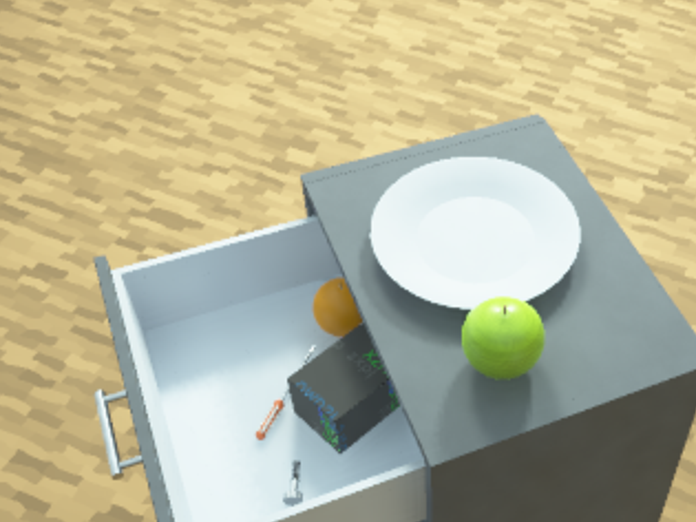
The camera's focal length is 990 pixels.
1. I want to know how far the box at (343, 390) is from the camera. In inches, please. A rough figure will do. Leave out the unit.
40
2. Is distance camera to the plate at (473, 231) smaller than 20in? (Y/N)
N.
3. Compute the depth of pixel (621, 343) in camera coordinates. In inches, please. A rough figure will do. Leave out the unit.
37
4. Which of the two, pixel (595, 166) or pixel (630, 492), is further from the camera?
pixel (595, 166)
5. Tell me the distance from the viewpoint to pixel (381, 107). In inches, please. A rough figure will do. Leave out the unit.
84
